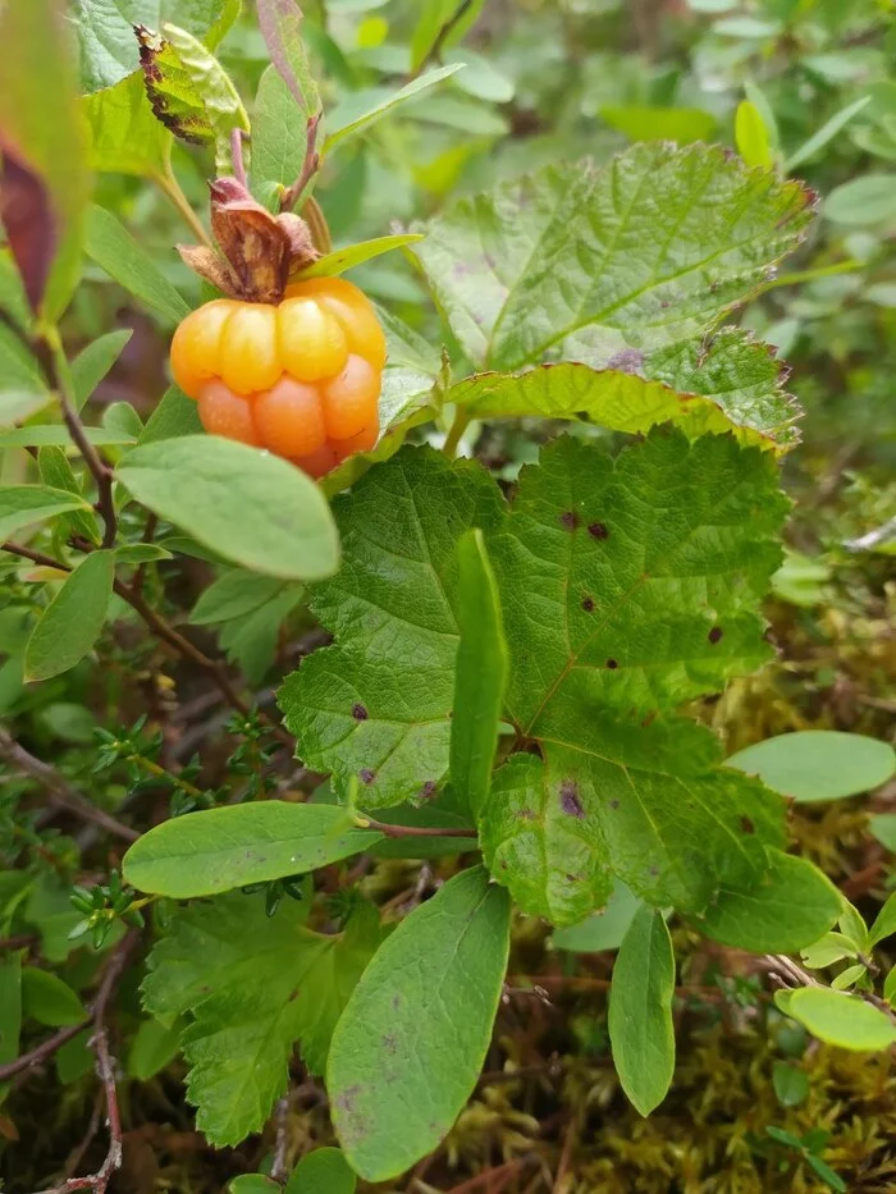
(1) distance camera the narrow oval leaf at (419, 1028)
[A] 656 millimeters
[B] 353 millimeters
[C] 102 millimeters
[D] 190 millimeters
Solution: [C]
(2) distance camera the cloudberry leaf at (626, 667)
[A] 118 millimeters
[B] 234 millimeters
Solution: [A]
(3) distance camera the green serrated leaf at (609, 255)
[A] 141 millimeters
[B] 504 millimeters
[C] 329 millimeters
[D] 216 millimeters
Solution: [A]
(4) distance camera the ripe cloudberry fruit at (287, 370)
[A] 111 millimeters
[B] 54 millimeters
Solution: [A]
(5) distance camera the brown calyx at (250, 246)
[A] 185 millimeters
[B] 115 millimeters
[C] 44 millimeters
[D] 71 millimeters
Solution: [B]
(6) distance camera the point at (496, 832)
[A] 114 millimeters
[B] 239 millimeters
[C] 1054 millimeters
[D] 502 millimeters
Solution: [A]
